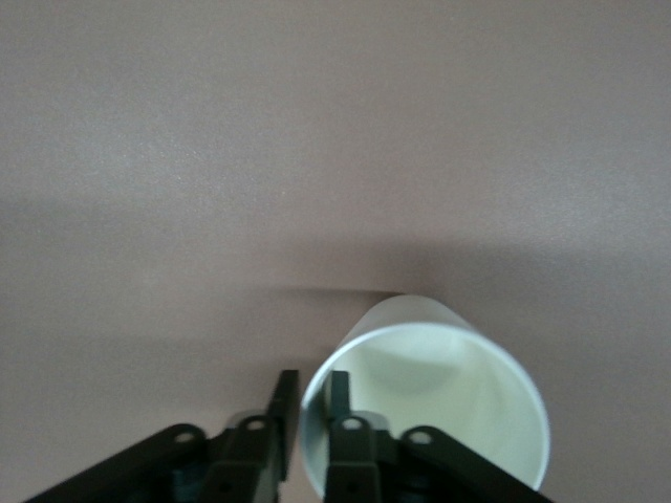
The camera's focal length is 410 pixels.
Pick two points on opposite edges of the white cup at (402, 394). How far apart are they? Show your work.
Physical size ≈ 7.9 cm
Edge pixels: (303, 398), (536, 389)
Size in the image = √((536 − 303)² + (398 − 389)²) = 233 px
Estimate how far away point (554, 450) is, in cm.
21.7
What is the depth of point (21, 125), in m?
0.196
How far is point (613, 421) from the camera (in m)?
0.217
